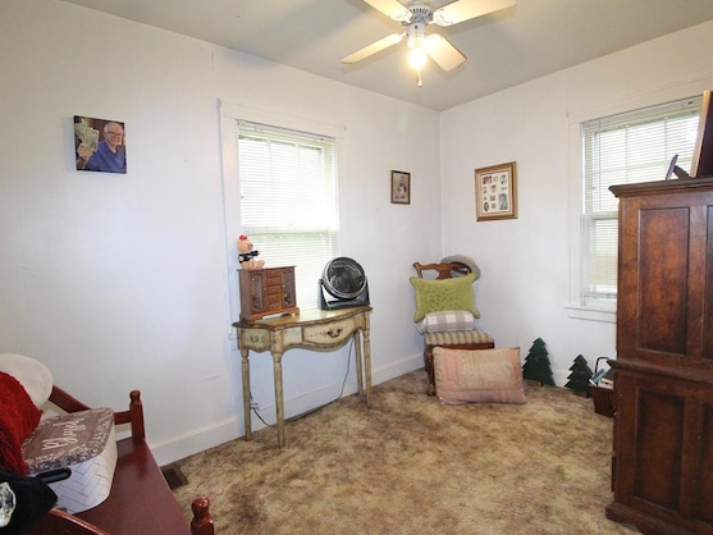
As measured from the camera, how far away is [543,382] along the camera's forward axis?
324cm

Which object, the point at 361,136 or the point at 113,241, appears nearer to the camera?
the point at 113,241

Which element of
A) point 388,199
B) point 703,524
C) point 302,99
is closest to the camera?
point 703,524

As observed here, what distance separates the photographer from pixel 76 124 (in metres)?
2.08

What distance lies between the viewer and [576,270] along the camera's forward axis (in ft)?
10.1

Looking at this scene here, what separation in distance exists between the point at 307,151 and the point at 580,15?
193cm

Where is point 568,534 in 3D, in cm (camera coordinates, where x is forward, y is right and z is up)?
(165, 90, -113)

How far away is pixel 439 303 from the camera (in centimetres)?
345

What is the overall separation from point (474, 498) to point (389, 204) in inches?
93.8

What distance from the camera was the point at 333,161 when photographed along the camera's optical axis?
3149 mm

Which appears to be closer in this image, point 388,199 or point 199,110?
point 199,110

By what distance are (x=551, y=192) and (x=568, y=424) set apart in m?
1.77

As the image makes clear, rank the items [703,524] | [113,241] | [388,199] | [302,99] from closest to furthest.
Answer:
[703,524] < [113,241] < [302,99] < [388,199]

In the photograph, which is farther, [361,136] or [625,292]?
[361,136]

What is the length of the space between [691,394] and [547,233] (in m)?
1.94

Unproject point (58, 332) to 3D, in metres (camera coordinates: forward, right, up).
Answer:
(2.08, -1.51, -0.33)

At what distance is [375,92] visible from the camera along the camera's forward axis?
3401 mm

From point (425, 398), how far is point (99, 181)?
259 cm

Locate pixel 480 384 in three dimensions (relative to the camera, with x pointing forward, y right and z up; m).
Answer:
(2.89, 0.92, -0.86)

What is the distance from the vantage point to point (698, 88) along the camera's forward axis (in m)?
2.44

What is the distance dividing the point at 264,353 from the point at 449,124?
2764 mm

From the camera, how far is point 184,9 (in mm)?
2155

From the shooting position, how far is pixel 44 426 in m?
1.42
